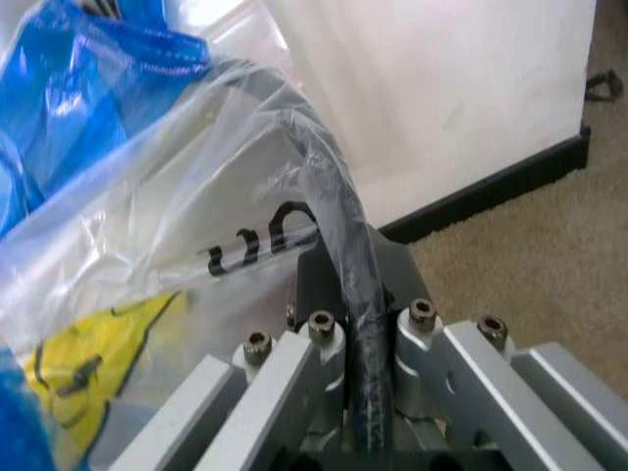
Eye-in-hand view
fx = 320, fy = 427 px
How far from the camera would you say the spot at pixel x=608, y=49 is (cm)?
57 cm.

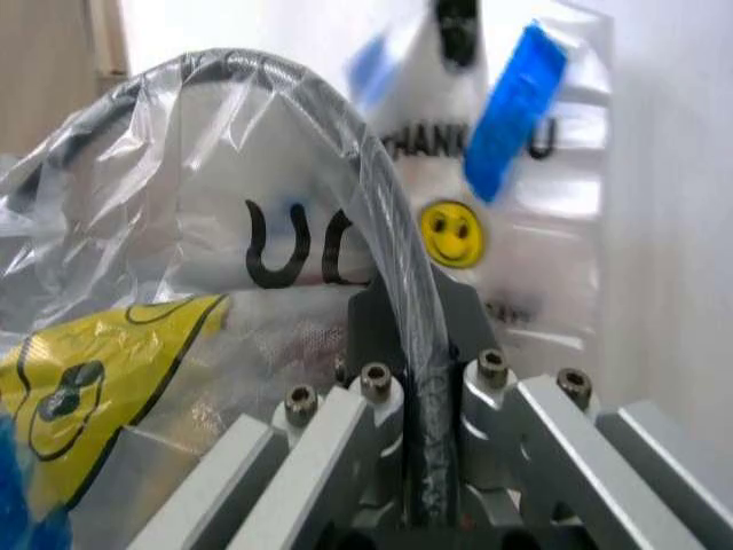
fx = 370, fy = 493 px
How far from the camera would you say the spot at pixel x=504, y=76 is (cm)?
36 cm.

